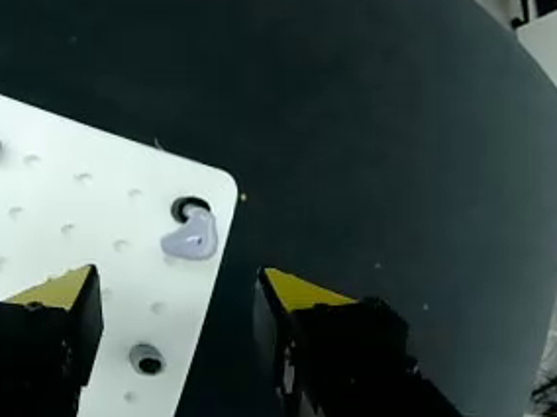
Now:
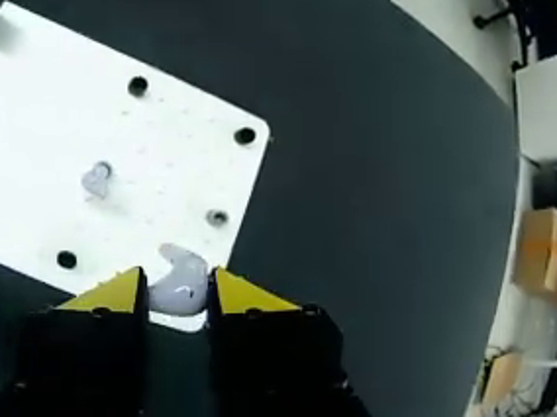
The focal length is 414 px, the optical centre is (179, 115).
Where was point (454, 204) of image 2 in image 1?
[508, 236]
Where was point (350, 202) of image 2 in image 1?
[377, 277]
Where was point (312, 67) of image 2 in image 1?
[311, 64]
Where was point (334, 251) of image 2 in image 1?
hidden
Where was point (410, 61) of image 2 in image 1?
[449, 39]
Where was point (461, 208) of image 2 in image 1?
[516, 238]
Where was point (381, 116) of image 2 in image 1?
[418, 130]
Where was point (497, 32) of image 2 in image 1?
out of view
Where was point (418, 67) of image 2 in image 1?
[459, 47]
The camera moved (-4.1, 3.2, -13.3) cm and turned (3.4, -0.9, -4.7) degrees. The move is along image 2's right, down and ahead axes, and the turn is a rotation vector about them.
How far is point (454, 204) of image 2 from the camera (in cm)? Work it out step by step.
Same point in image 1: (508, 236)
Lens distortion: too large to triangulate
Depth ≈ 35.0 cm
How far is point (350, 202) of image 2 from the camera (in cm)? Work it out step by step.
Same point in image 1: (377, 277)
Lens distortion: too large to triangulate
Depth ≈ 31.2 cm
